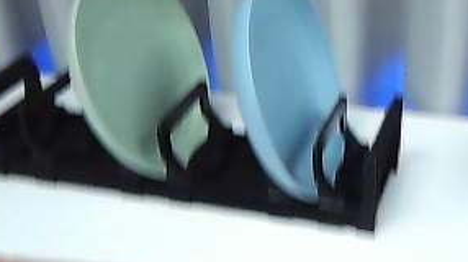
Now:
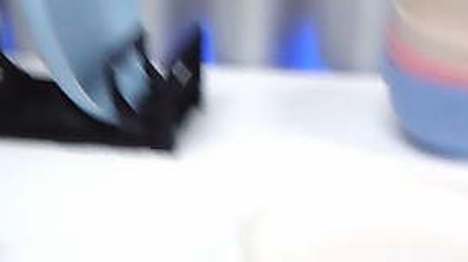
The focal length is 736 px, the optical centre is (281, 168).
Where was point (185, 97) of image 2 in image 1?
[385, 171]
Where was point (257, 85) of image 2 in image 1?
[453, 139]
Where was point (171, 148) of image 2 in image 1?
[372, 229]
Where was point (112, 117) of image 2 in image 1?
[315, 196]
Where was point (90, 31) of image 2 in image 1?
[296, 103]
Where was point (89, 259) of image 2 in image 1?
out of view
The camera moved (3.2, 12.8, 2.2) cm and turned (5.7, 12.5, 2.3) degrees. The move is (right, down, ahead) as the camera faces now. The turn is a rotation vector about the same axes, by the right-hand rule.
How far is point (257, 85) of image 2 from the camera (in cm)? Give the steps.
Same point in image 1: (453, 139)
Lens distortion: small
Without the rotation = (453, 139) rotated by (-5.7, -12.5, -2.3) degrees = (290, 209)
Shift in y = 209 - 85 = 124 px
Pixels from centre = 209 - 168 = 41 px
Depth = (focal length × move down - pixels from centre × move ahead) / shift = (736 × 12.8 - 41 × 2.2) / 124 = (9420.8 - 90.2) / 124 = 9330.6 / 124 = 75.2 cm
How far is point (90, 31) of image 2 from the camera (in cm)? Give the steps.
Same point in image 1: (296, 103)
Lens distortion: small
Without the rotation = (296, 103) rotated by (-5.7, -12.5, -2.3) degrees = (132, 179)
Shift in y = 179 - 31 = 148 px
Pixels from centre = 179 - 168 = 11 px
Depth = (focal length × move down - pixels from centre × move ahead) / shift = (736 × 12.8 - 11 × 2.2) / 148 = (9420.8 - 24.2) / 148 = 9396.6 / 148 = 63.5 cm
